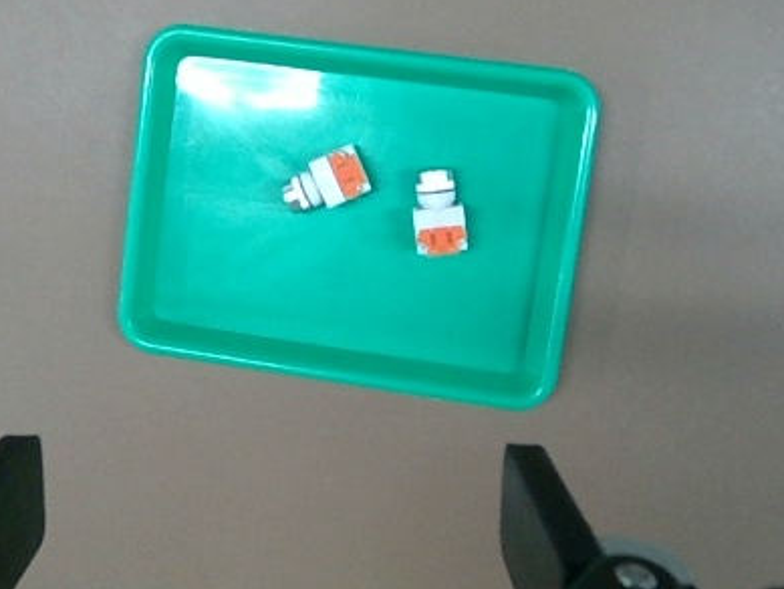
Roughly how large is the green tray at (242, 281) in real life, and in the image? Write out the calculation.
True span ≈ 33.6 cm
Edge pixels: (131, 182), (576, 244)
Span in the image = √((576 − 131)² + (244 − 182)²) = 449 px
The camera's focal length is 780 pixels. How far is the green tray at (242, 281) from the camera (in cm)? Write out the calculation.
Distance = focal length × true span ÷ span in the image = 780 × 33.6 ÷ 449 = 58.4 cm
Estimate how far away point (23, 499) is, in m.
0.142
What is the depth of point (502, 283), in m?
0.600
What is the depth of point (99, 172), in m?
0.623
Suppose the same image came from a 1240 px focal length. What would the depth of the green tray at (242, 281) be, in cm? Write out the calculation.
Distance = focal length × true span ÷ span in the image = 1240 × 33.6 ÷ 449 = 92.8 cm
